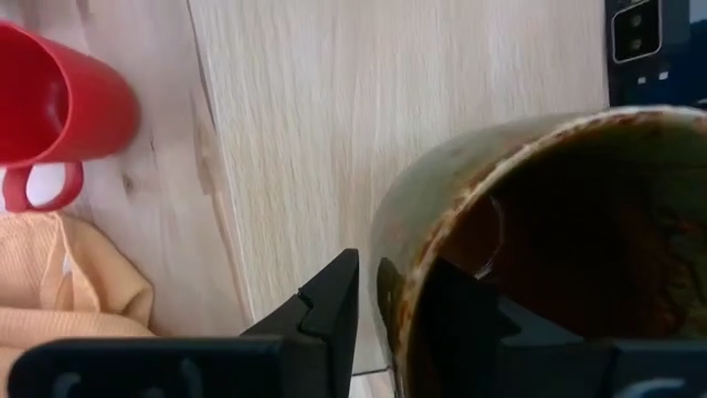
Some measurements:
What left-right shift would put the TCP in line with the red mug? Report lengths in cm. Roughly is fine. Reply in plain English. 18 centimetres left, more or less.
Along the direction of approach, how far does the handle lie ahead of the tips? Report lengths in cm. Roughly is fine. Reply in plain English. Approx. 12 centimetres.
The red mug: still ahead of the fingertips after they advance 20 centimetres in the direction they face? no
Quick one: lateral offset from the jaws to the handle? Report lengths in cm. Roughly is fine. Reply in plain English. 23 centimetres left or so.
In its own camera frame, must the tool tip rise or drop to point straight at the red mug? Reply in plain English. Go up.
